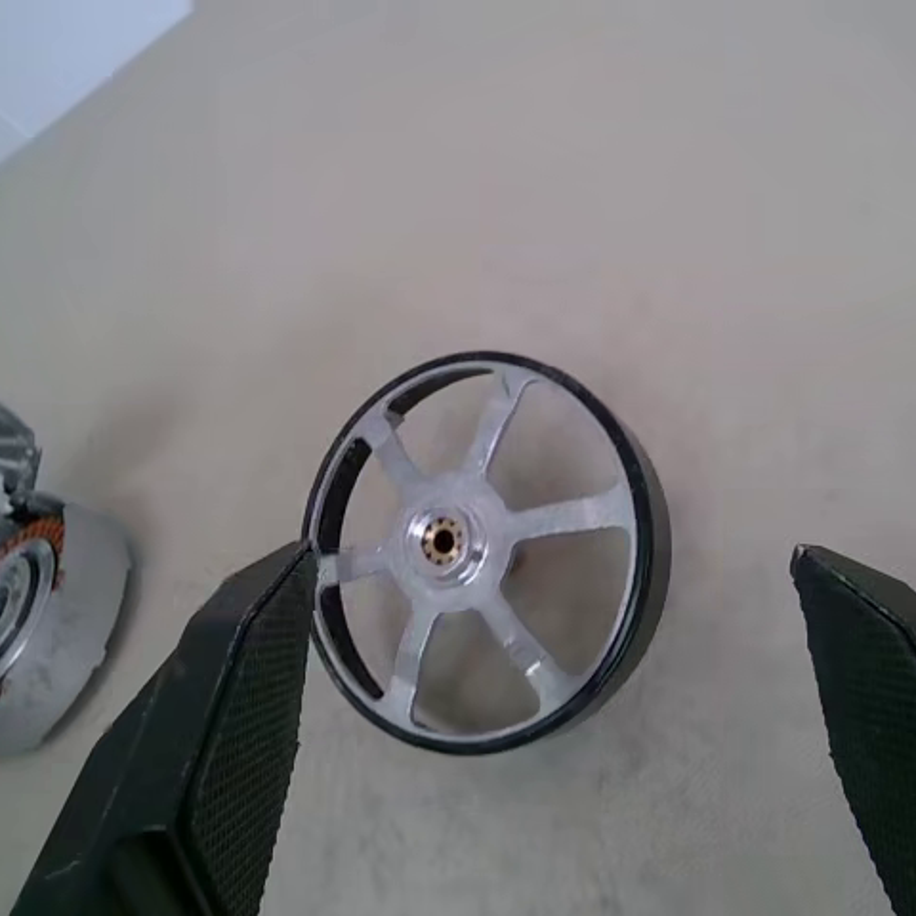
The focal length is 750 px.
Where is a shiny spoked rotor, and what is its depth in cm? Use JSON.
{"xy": [451, 544], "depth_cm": 15.4}
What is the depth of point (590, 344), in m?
0.192
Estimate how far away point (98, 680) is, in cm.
24.4
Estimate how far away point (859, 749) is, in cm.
8.5
